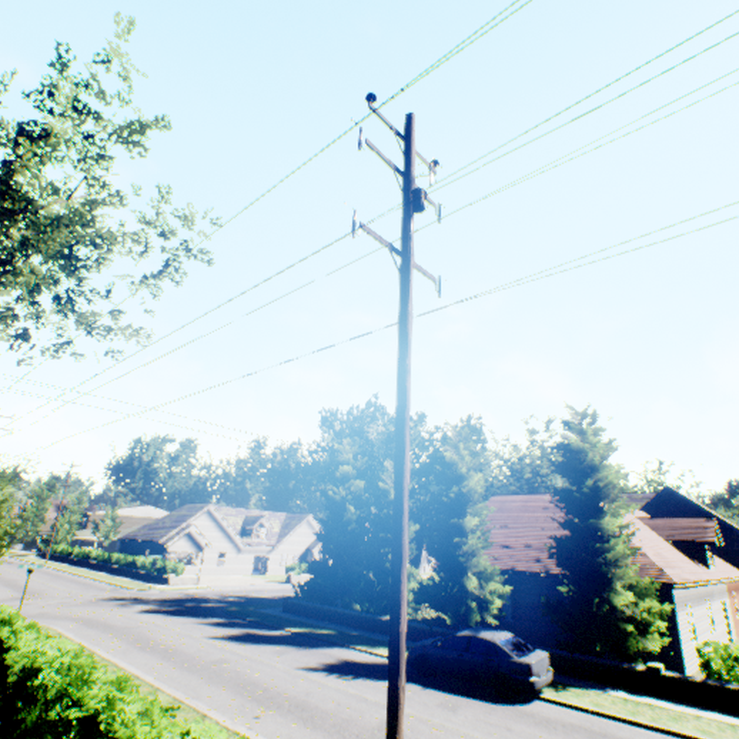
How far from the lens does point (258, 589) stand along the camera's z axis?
3913 centimetres

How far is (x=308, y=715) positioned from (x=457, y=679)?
6447 millimetres

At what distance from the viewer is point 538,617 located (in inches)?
860

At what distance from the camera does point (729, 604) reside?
28657 millimetres

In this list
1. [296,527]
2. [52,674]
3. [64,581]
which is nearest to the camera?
[52,674]

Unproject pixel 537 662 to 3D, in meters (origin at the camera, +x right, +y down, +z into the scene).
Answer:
(5.31, 9.33, 14.29)

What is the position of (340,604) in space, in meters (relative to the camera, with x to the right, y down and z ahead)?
(-1.78, 14.31, 27.32)

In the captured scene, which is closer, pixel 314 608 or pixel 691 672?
pixel 691 672

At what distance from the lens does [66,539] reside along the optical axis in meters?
69.7

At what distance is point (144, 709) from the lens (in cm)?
703

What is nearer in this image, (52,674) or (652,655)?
(52,674)

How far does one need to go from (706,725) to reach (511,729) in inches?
225

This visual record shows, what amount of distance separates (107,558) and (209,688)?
44.8 meters

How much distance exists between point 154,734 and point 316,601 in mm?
24082

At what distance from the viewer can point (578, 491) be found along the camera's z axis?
19275 millimetres

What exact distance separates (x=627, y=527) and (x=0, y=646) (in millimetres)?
21148

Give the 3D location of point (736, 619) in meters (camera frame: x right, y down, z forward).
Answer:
(23.86, 16.35, 29.49)

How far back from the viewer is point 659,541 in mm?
26875

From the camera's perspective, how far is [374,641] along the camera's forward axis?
68.1ft

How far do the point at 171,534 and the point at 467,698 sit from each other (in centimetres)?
4276

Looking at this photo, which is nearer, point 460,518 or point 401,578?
point 401,578

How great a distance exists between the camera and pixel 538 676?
14.2 metres

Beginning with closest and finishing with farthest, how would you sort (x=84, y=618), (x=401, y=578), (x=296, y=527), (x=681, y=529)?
1. (x=401, y=578)
2. (x=84, y=618)
3. (x=681, y=529)
4. (x=296, y=527)
